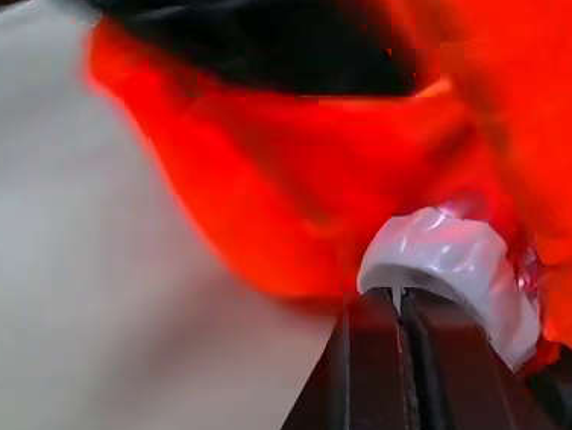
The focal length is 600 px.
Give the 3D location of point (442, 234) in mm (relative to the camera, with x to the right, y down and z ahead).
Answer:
(25, 3, 94)

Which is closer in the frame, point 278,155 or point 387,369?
point 387,369

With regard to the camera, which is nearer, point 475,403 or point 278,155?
point 475,403

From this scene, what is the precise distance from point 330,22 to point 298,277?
0.175 feet

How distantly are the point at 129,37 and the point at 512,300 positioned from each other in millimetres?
71

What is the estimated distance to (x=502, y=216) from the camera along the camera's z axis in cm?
9.7

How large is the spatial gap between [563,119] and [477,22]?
0.062 ft

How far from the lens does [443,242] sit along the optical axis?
0.09 metres

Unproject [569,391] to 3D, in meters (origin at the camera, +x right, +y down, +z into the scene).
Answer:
(0.046, 0.028, 0.092)

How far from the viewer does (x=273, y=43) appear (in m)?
0.09

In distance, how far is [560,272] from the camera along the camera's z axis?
96mm

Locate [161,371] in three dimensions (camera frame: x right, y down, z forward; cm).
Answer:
(-2.5, 3.1, 12.0)

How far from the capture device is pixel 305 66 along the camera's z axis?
90mm

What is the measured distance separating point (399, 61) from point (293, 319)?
58 mm

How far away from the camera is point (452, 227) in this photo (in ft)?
0.31

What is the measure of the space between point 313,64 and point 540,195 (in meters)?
0.04

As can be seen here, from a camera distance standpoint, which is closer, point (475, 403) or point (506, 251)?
point (475, 403)

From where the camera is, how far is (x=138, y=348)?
0.12 meters

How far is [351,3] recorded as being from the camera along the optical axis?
85mm

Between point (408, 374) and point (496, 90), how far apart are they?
43mm

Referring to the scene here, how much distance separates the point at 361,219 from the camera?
111 millimetres
